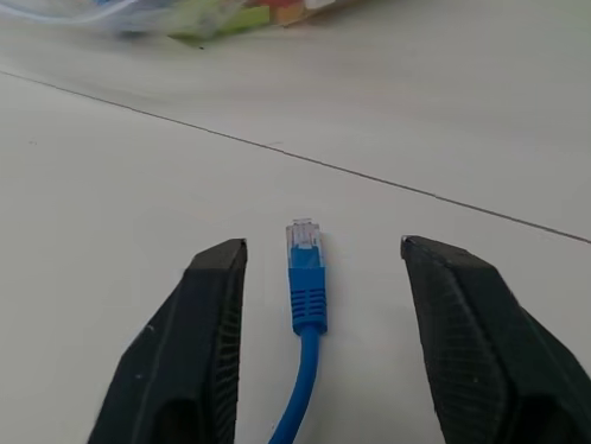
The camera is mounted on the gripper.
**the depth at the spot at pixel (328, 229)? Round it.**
It's roughly 16cm from the lens.

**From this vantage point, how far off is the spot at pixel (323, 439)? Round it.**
It's roughly 11cm from the lens.

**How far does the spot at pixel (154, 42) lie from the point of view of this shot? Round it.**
Maybe 27cm.

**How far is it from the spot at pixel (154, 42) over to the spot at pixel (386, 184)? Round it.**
Roughly 17cm in a straight line.

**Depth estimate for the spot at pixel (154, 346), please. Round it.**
Roughly 7cm.

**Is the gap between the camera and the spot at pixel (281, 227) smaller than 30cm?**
Yes.

